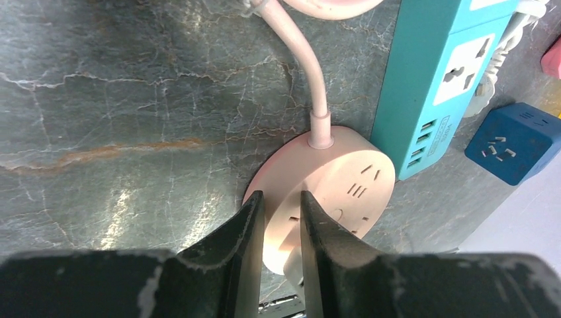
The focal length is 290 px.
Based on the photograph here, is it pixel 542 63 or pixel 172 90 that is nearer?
pixel 172 90

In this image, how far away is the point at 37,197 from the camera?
4.24 inches

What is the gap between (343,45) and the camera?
0.140 meters

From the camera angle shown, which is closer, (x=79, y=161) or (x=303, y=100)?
(x=79, y=161)

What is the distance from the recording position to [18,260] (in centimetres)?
3.4

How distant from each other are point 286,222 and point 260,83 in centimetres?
7.1

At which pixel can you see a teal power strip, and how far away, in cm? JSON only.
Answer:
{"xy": [431, 87], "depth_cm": 14.5}

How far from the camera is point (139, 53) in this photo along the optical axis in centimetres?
9.7

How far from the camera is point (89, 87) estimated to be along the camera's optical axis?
0.095 m

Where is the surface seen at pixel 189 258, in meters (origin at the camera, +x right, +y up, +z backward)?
(-0.023, -0.023, -0.068)

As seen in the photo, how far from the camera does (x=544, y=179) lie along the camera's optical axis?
0.669m

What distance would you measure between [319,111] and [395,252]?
1.212 ft

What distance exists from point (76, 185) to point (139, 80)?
0.166 ft

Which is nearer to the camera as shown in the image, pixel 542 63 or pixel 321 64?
pixel 321 64

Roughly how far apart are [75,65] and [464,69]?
175 mm

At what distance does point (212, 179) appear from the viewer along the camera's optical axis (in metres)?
0.149

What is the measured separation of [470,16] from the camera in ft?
0.417

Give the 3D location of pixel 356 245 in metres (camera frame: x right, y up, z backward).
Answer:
(0.020, -0.024, -0.079)
